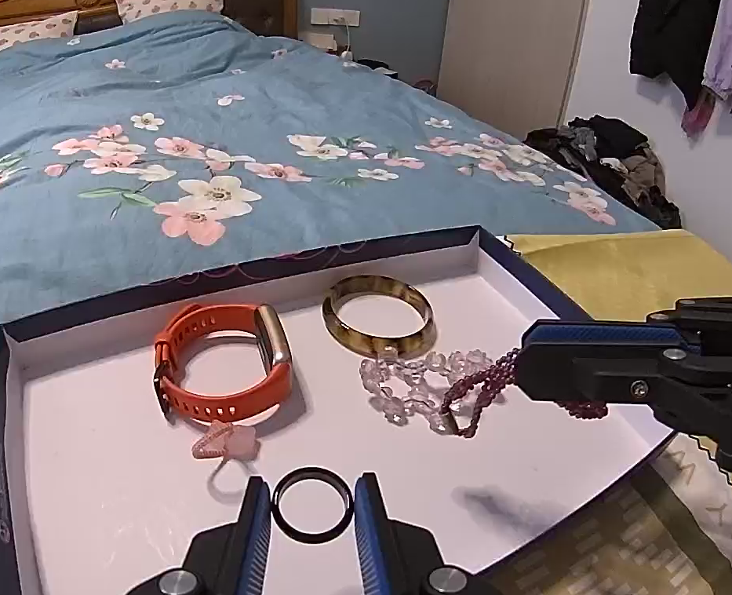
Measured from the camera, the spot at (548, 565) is 0.17m away.
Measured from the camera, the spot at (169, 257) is 0.41m away.
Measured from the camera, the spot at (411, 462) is 0.20m away.
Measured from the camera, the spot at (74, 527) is 0.14m away.
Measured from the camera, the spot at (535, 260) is 0.35m away.
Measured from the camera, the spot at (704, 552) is 0.17m away.
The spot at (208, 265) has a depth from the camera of 0.42m.
